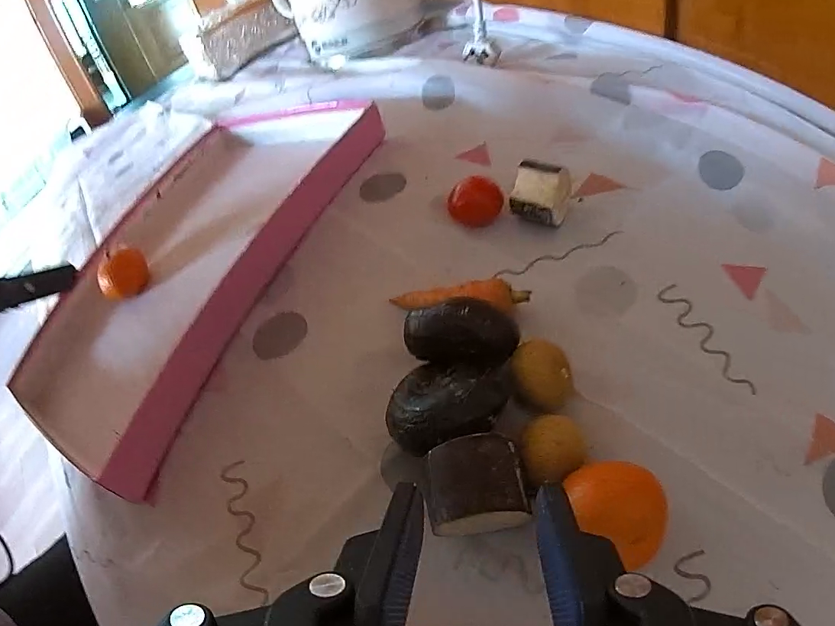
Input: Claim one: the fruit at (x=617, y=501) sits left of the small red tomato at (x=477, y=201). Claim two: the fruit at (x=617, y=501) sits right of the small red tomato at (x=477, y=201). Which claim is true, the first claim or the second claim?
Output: the second claim
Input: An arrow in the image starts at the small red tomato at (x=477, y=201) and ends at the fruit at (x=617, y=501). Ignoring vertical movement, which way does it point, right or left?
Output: right
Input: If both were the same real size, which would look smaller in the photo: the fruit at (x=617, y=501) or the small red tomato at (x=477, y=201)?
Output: the small red tomato
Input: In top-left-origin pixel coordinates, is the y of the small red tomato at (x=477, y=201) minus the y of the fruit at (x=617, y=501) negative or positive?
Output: negative
